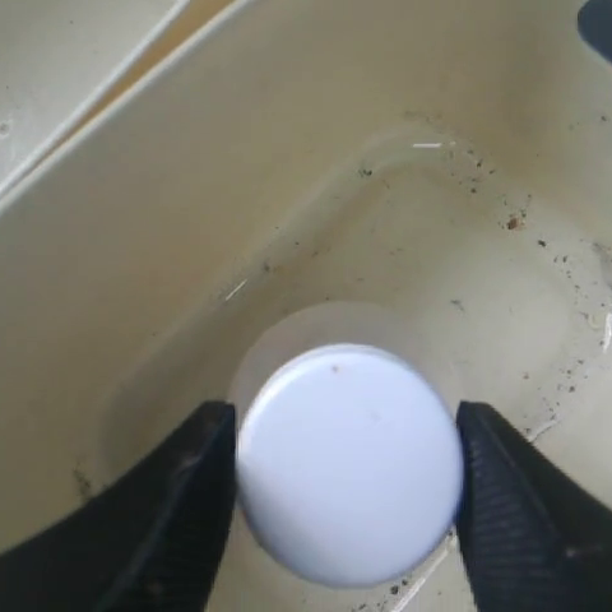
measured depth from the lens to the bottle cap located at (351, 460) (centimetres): 10
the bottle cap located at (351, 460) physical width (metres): 0.04
